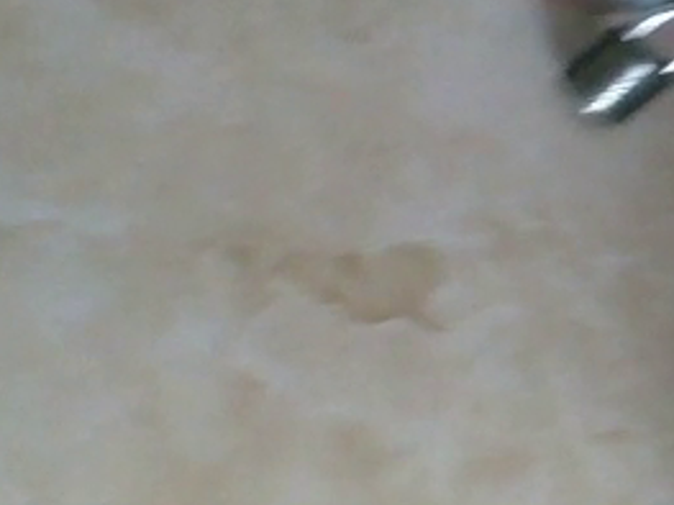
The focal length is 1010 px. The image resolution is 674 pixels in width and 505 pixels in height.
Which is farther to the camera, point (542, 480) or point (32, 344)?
point (542, 480)

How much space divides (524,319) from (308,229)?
8.9 centimetres

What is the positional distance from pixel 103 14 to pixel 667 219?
0.223m

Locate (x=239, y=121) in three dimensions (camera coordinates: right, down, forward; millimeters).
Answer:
(-27, -37, 289)

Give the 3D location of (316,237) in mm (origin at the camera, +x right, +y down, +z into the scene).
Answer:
(-5, -5, 302)

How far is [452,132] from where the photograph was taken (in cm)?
32.6

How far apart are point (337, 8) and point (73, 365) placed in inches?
5.02

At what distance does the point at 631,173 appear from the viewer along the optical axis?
368 mm

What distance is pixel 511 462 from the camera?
1.118 feet

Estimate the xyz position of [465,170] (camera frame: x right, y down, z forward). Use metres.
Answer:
(0.043, -0.027, 0.329)

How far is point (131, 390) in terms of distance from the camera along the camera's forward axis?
0.275 metres

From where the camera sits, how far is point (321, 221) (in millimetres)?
303

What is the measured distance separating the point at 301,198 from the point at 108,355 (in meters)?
0.070

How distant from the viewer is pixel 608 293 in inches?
14.33

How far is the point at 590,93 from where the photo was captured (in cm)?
34.0

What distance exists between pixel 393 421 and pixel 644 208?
133 mm

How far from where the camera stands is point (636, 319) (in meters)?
0.371

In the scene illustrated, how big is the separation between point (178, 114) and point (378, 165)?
6.5 centimetres

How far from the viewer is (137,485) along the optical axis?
0.905 ft
